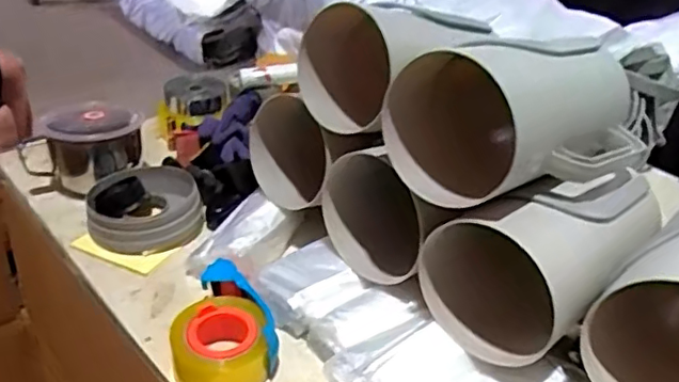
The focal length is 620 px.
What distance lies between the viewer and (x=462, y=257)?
0.68m

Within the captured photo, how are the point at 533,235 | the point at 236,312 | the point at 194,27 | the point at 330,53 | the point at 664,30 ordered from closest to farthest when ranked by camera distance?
the point at 533,235 → the point at 236,312 → the point at 330,53 → the point at 664,30 → the point at 194,27

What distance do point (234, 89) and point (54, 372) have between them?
573 millimetres

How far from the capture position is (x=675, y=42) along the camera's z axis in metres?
1.70

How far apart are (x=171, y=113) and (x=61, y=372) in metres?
0.48

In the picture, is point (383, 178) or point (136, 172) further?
point (136, 172)

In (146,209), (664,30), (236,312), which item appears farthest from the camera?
(664,30)

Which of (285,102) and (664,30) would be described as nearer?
(285,102)

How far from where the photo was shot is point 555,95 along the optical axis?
2.061 feet

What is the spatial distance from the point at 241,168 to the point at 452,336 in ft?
1.37

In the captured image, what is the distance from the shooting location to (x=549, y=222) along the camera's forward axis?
63.1cm

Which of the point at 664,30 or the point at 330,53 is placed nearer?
the point at 330,53

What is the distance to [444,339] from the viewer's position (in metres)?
0.68

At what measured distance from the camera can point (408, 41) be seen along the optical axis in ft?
2.56

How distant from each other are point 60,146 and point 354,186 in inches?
17.96

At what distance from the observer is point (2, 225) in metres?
0.89

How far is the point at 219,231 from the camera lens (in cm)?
82.8

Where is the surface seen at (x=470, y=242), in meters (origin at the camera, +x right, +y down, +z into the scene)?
(0.141, 0.056, 0.670)

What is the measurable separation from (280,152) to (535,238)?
1.442 feet

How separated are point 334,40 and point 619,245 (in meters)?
0.41

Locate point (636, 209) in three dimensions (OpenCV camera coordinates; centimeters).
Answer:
(33.0, 2.1, 69.2)

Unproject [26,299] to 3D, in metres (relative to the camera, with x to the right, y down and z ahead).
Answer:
(-0.494, 0.171, 0.981)

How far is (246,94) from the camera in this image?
1085mm
